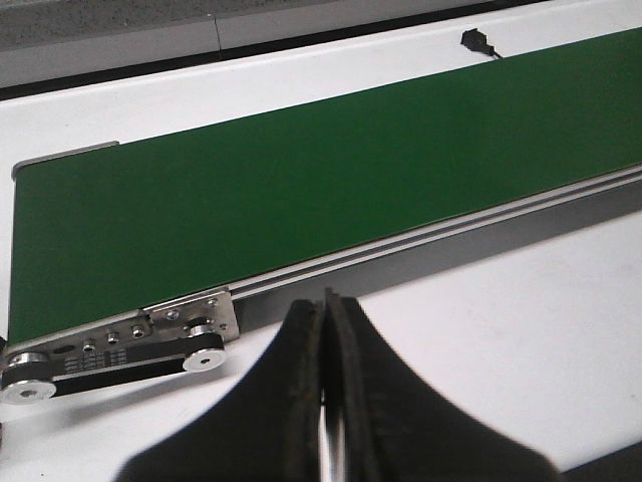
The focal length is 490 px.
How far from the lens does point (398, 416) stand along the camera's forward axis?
0.227 ft

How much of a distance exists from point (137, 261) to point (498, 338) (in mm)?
256

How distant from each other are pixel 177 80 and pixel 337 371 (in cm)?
50.6

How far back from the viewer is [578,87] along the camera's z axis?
42.3cm

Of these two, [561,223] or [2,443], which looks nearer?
[2,443]

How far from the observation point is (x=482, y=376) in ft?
1.12

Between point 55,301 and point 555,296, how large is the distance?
34.9 centimetres

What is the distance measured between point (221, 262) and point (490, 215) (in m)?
0.19

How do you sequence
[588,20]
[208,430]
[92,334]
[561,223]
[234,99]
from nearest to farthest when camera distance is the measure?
[208,430] < [92,334] < [561,223] < [234,99] < [588,20]

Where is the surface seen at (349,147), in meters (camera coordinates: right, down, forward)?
(0.022, -0.056, 0.383)

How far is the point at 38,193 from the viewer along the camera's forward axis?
35.7 cm

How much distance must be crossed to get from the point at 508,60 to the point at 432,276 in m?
0.21

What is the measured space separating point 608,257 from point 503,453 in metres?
0.40

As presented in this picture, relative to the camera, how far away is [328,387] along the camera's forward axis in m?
0.11

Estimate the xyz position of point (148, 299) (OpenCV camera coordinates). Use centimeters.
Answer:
(-10.6, 5.0, 30.4)

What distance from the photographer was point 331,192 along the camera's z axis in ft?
1.17

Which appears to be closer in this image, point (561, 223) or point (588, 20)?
point (561, 223)

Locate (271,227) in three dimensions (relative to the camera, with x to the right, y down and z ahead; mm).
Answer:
(-35, 6, 337)

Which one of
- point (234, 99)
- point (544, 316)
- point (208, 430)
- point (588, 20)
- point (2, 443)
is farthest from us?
point (588, 20)

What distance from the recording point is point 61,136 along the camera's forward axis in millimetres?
490

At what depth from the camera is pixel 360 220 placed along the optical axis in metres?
0.34

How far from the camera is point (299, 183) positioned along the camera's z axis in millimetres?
361

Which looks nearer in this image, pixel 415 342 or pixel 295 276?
pixel 295 276
